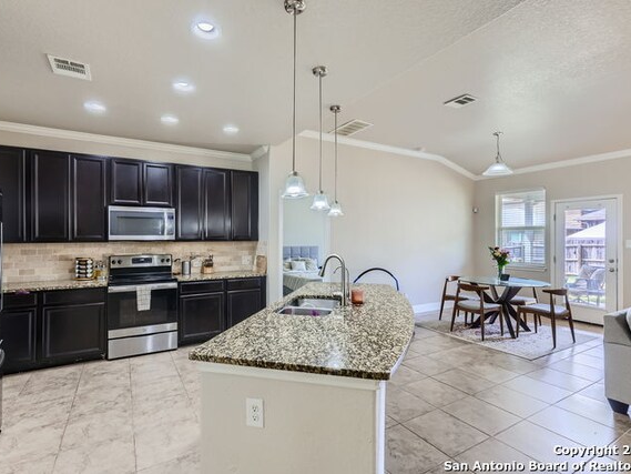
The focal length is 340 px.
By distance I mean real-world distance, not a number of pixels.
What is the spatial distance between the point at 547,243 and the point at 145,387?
21.7ft

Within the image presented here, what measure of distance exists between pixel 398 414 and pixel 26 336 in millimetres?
3595

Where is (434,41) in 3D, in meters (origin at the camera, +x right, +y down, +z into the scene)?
(0.75, -1.25, 2.22)

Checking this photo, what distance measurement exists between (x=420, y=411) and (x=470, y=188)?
5667 millimetres

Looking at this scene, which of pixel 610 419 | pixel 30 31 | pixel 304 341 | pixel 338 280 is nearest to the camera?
pixel 304 341

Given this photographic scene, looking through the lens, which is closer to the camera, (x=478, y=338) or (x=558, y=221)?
(x=478, y=338)

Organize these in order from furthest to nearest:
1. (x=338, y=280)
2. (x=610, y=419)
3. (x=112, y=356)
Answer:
(x=338, y=280), (x=112, y=356), (x=610, y=419)

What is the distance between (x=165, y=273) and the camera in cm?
432

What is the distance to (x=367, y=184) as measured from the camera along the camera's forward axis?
5.76 m

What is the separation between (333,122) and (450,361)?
3.22 meters

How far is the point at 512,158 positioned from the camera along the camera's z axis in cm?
620

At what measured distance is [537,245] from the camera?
21.1 ft

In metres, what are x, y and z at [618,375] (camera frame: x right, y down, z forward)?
(2.38, 1.09, 2.79)

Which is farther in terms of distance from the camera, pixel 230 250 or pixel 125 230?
pixel 230 250

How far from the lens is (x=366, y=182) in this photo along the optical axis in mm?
5748

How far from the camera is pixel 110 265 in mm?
3986

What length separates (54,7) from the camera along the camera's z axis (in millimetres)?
1847

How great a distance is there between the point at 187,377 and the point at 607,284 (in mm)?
6266

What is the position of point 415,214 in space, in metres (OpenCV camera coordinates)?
(1.82, -0.41, 6.34)

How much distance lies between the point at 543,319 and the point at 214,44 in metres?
6.65

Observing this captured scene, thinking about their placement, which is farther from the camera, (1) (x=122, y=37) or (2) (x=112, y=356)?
(2) (x=112, y=356)

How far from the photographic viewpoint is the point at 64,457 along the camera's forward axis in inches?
82.6

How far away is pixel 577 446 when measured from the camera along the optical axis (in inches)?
91.2
